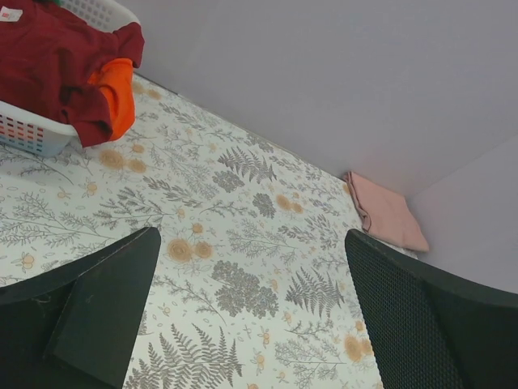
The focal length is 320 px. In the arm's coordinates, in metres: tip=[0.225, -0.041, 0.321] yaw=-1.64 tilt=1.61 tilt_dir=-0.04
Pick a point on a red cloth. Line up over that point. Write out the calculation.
Red cloth: pixel (51, 54)
Where the gripper would land: (86, 372)
Error right in the image ≈ -0.172 m
Error up in the image ≈ 0.281 m
Image right, in the arm's axes = (cos(yaw), sin(yaw)) = (cos(-1.64), sin(-1.64)) = (-0.069, -0.998)
Image up, in the arm's axes = (-sin(yaw), cos(yaw)) = (0.998, -0.069)
Move = error right × image right + error up × image up = -0.172 × (-0.069, -0.998) + 0.281 × (0.998, -0.069) = (0.292, 0.152) m
Goal = tip + move = (0.225, -0.041) + (0.292, 0.152) = (0.517, 0.111) m
Distance to move = √(0.292² + 0.152²) = 0.329 m
Lined up before moving (within 0.02 m)? 0.329 ≥ 0.02, so no
